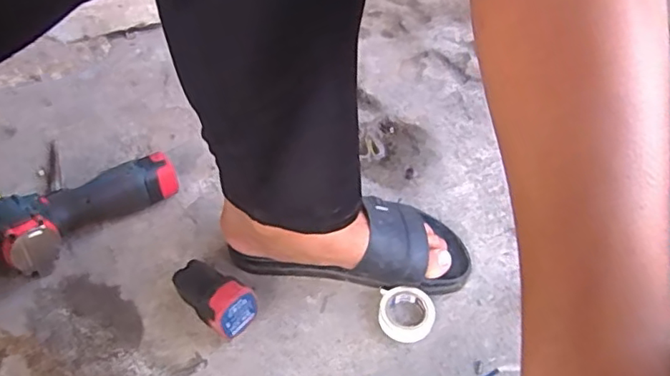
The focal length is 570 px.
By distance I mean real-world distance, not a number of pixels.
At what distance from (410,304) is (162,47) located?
59.3 cm

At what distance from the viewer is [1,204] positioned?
627 millimetres

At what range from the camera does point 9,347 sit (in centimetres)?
58.3

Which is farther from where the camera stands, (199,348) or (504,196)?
(504,196)

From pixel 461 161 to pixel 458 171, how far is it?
0.022m

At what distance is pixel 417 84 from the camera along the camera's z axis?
88.0 centimetres

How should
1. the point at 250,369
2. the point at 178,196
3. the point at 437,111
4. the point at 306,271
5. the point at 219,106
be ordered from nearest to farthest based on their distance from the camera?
the point at 219,106 < the point at 250,369 < the point at 306,271 < the point at 178,196 < the point at 437,111

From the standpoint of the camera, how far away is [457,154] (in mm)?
793

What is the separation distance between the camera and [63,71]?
0.863 metres

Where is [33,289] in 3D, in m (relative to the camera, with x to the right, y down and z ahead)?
(-0.327, 0.110, 0.619)

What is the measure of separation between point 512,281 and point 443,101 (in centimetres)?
31.6

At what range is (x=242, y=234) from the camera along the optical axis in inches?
23.58

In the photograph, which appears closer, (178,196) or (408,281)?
(408,281)

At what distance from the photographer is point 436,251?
2.078 ft

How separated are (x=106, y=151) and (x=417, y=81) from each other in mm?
470

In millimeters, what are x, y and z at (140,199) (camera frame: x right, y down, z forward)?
(-227, 13, 668)

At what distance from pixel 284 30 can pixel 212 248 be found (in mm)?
372

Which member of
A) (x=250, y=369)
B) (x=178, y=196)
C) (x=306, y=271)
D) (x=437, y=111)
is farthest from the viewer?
(x=437, y=111)

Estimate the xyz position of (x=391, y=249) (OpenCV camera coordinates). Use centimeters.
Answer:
(6.0, 6.5, 60.3)

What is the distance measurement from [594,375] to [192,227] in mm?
560

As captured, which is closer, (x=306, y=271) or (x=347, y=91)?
(x=347, y=91)

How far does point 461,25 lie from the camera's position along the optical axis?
100.8 cm

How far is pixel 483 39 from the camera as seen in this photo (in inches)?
10.68
